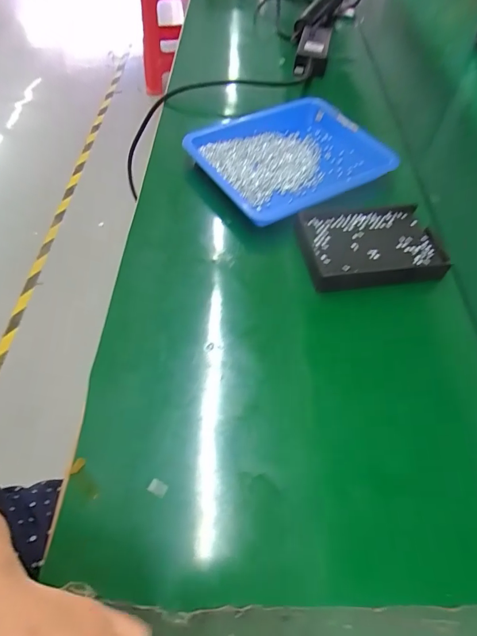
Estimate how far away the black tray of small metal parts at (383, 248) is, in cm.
39.3
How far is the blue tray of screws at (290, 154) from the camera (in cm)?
47.2
